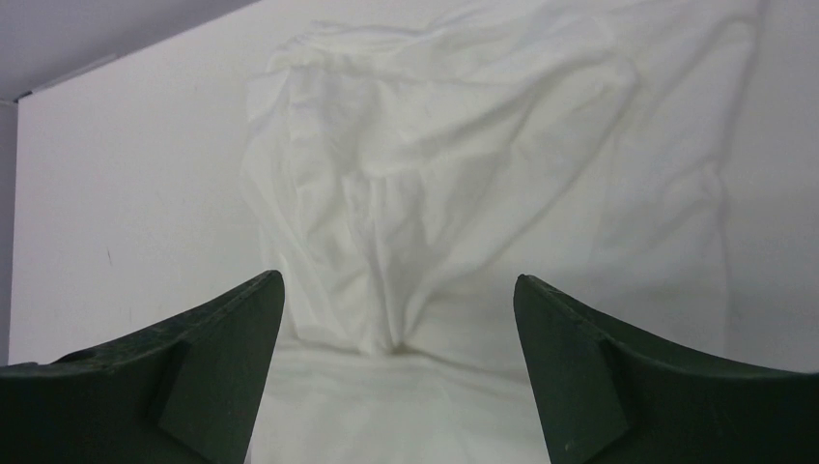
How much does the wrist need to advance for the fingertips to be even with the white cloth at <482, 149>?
93 millimeters
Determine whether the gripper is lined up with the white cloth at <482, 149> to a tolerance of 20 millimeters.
No
